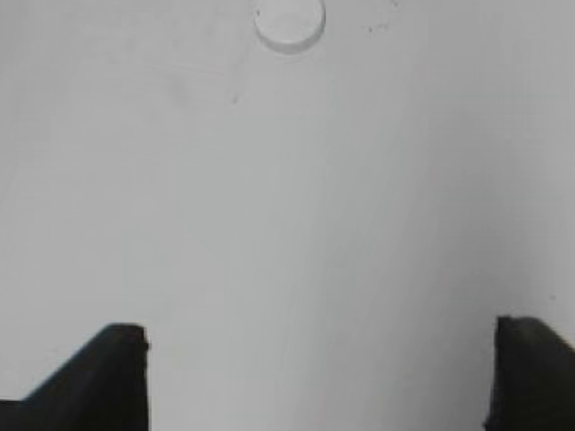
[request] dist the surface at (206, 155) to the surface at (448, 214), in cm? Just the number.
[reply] 13.2
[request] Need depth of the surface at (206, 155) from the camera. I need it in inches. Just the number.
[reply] 16.7
